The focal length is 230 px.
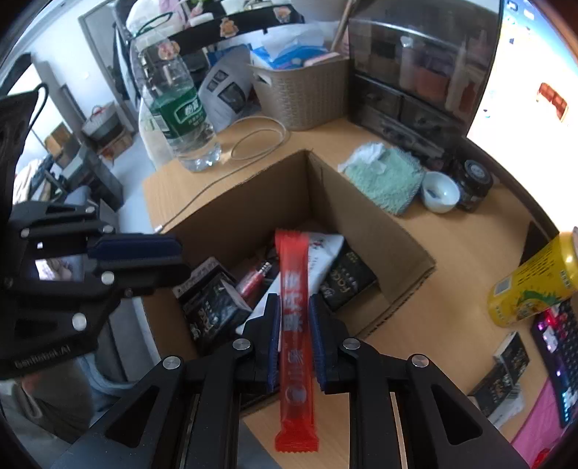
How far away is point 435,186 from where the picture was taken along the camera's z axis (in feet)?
0.943

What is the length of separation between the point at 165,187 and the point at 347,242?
360 mm

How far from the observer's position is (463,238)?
0.260 m

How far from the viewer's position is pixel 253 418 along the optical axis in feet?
0.607

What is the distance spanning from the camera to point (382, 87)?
300 millimetres

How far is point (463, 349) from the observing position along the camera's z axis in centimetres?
18.4

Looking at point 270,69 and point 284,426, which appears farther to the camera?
point 270,69

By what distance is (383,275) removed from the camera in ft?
0.737

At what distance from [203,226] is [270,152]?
0.239 metres

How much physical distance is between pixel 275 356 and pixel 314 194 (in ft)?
0.707

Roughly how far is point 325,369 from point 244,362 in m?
0.029

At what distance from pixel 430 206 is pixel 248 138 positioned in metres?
0.367

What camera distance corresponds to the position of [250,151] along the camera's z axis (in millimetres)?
412

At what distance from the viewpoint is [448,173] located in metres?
0.287

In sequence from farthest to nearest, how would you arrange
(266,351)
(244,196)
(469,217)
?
(469,217)
(244,196)
(266,351)

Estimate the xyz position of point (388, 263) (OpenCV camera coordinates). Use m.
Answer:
(0.098, 0.028, 0.209)

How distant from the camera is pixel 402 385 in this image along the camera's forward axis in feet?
0.194

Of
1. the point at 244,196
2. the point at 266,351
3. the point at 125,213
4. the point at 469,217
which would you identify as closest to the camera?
the point at 266,351

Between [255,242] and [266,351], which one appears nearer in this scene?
[266,351]

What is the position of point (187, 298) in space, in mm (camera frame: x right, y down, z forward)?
(-118, 73, 237)

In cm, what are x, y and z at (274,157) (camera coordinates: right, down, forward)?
(-2.6, -13.9, 39.5)

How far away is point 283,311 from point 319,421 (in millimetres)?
174

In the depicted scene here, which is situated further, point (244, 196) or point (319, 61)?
point (319, 61)
